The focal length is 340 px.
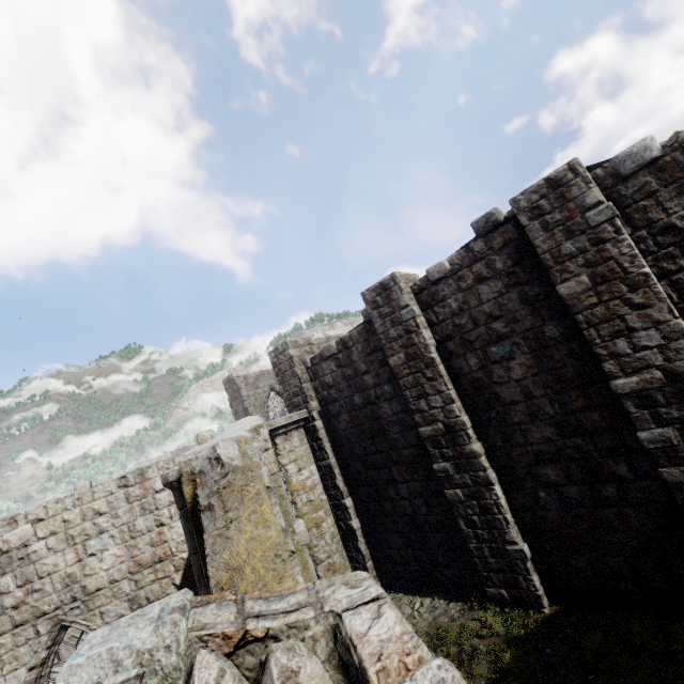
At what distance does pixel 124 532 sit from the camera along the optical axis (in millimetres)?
8688

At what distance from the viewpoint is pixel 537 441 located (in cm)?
755

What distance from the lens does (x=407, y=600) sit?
9.77 metres

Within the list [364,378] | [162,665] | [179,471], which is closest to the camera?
[162,665]

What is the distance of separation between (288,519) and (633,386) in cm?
632

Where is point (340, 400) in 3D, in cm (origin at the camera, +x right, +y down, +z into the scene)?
(-5, 192, 1127)

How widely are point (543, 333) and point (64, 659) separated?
2248cm

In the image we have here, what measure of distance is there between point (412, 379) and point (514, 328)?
2744 millimetres

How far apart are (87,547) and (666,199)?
14280 mm

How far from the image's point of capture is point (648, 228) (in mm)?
6066

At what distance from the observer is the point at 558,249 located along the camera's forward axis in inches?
261

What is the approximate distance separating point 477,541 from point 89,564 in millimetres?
9453

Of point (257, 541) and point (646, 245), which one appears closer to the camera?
point (257, 541)

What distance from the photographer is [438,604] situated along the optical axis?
29.8 ft

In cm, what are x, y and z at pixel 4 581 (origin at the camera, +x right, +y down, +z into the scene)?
(-780, 555, 791)

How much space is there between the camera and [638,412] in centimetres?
608

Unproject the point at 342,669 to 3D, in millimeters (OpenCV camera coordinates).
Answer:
(2, 1328, 1387)

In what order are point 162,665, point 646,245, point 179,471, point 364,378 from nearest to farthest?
point 162,665 → point 179,471 → point 646,245 → point 364,378

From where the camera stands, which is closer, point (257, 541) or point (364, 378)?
point (257, 541)

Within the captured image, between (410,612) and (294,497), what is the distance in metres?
4.34

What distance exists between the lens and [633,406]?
612 cm

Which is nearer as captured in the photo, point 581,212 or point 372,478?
point 581,212

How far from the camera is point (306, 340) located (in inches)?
507
